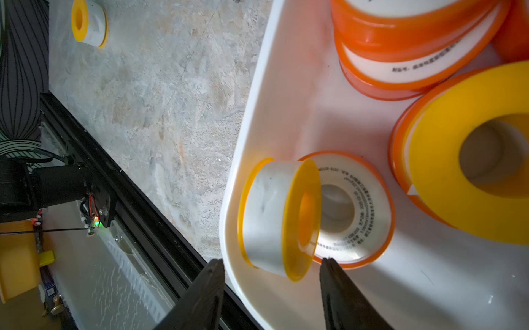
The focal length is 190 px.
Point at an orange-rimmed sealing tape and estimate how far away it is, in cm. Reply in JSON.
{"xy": [357, 227], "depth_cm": 11.0}
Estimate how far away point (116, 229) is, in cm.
32.4
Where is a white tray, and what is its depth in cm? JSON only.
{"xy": [447, 278], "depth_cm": 11.2}
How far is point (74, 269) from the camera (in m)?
0.47
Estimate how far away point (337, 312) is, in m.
0.08
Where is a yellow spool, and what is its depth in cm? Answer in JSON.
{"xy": [487, 209], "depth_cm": 6.7}
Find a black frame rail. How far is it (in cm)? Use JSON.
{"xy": [177, 263], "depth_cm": 25.1}
